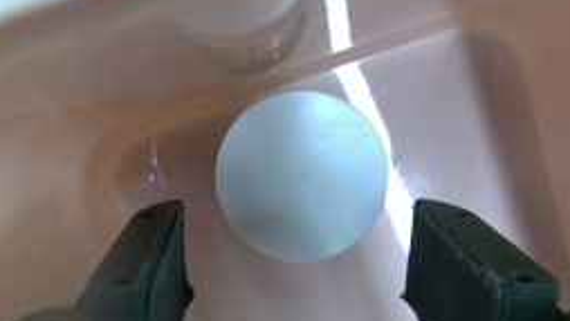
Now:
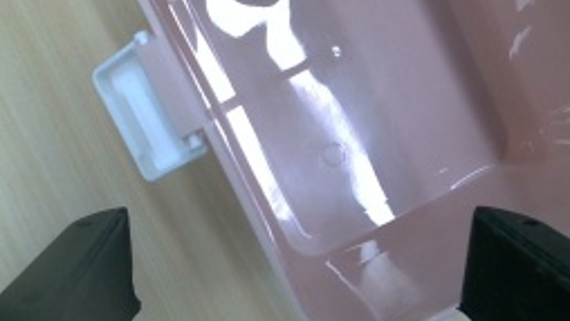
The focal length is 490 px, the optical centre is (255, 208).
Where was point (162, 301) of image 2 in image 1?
out of view
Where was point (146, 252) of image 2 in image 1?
out of view
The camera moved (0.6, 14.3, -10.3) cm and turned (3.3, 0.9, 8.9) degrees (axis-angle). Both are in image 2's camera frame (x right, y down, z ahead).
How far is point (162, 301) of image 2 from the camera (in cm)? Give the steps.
Same point in image 1: out of view, so can't triangulate
Estimated depth ~ 29.4 cm
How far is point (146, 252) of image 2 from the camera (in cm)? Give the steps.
Same point in image 1: out of view, so can't triangulate
Estimated depth ~ 29.1 cm
